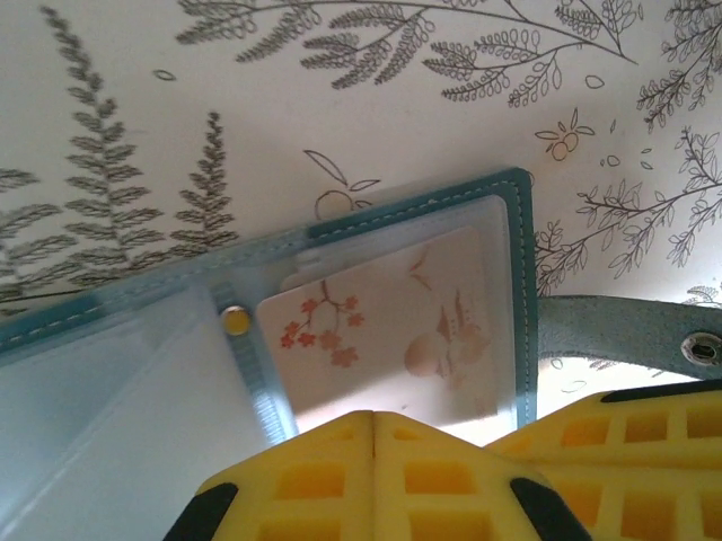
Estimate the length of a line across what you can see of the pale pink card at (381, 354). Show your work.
Actual size ≈ 5.7 cm
Endpoints: (286, 389), (488, 317)
Size in the image = sqrt((488 - 286)^2 + (389 - 317)^2) = 214 px
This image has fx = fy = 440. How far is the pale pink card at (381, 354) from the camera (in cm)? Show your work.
Distance = focal length * actual size / size in the image = 440 * 5.7 / 214 = 11.7 cm
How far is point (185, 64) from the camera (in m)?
0.079
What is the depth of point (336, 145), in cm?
9.4
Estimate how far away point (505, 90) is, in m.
0.104
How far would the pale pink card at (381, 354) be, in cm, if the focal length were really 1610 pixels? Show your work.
Distance = focal length * actual size / size in the image = 1610 * 5.7 / 214 = 42.9 cm
